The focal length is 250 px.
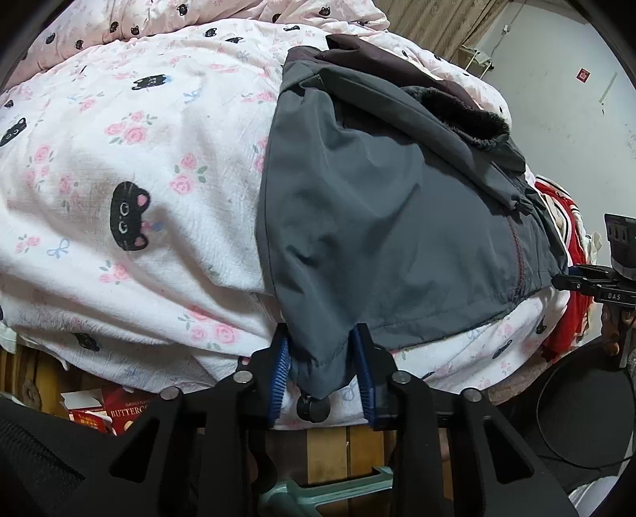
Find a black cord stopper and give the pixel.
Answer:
(312, 409)

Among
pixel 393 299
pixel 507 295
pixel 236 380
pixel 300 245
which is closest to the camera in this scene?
pixel 236 380

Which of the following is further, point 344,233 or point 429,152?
point 429,152

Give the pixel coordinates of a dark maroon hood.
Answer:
(381, 59)

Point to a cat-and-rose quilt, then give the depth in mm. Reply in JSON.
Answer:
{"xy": [132, 158], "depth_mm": 79}

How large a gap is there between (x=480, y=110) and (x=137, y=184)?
18.7cm

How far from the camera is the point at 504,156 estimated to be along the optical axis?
0.129 metres

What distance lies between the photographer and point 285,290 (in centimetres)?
9.5

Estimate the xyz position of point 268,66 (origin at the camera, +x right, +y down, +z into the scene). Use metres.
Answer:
(-0.042, -0.168, 0.149)

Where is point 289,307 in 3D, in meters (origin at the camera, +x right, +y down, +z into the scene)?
(-0.012, 0.015, 0.095)

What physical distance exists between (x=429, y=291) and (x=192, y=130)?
0.496ft

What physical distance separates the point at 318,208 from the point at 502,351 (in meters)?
0.257

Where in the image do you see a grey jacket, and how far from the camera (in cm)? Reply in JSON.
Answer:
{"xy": [378, 222], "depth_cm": 10.2}

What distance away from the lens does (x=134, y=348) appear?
88mm

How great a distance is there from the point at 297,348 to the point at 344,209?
6.1 cm

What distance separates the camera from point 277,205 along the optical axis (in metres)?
0.093

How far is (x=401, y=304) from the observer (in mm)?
123

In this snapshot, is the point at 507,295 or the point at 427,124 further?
the point at 507,295

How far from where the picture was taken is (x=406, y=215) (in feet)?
0.379

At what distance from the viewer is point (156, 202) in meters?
0.082

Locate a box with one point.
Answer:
(115, 409)

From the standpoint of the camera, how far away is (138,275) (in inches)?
3.34
